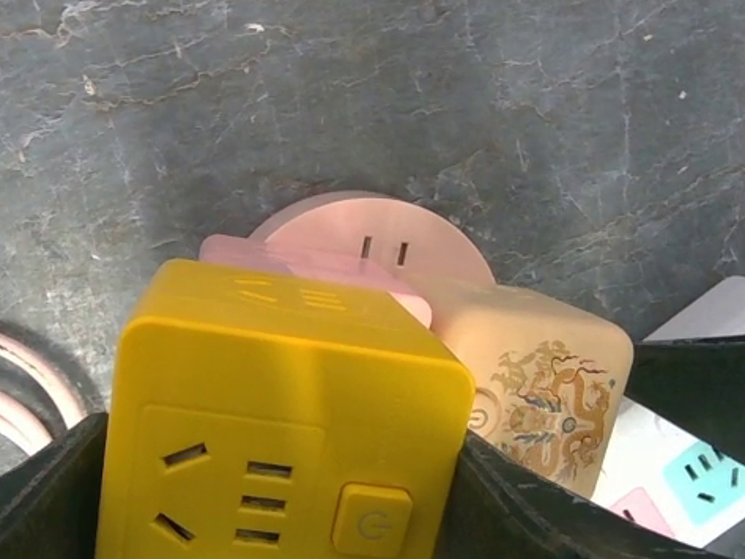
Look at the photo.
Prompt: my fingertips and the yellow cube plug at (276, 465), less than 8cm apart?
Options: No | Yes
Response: Yes

